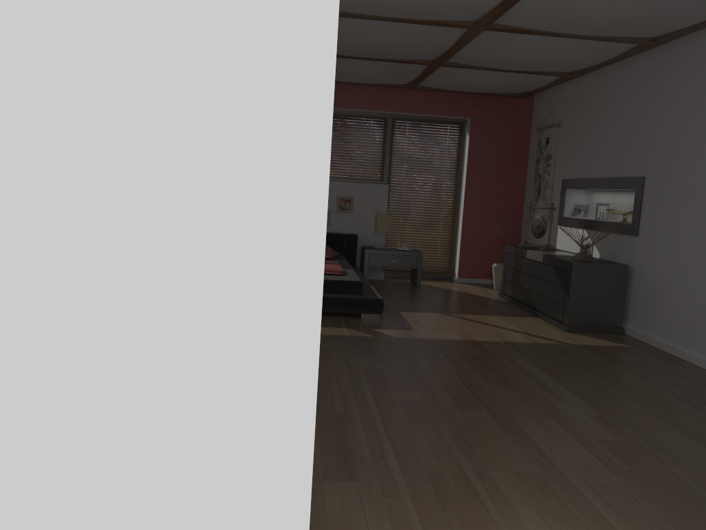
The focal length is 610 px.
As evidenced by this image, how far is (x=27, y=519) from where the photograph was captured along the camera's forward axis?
1323 mm

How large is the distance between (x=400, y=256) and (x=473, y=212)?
1277 millimetres

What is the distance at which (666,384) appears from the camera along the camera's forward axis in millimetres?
3898

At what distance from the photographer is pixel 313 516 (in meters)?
2.06

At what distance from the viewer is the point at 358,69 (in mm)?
6262

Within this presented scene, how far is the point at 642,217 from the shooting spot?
17.2ft

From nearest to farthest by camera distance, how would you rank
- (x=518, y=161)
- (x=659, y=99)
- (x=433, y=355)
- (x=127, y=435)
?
(x=127, y=435) → (x=433, y=355) → (x=659, y=99) → (x=518, y=161)

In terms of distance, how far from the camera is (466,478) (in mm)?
2409

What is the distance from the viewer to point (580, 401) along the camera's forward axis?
3.45 meters

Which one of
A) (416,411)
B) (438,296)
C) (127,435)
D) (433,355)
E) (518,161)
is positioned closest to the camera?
(127,435)

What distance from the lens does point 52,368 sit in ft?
4.22

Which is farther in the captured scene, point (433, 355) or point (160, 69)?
point (433, 355)

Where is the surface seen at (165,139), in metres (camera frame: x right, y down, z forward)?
(-0.38, -0.26, 1.25)

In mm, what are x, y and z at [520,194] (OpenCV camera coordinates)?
(2159, -904, 7894)

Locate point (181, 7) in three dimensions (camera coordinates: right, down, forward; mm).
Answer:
(-343, -515, 1223)

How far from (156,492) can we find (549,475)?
67.5 inches

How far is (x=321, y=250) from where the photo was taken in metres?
1.31

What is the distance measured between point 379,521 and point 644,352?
11.3 ft

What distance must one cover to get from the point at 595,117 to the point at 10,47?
5.93 metres

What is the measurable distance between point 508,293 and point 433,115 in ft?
8.20

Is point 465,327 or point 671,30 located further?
point 465,327

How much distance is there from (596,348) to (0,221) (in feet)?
14.6

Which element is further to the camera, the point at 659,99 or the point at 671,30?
the point at 659,99
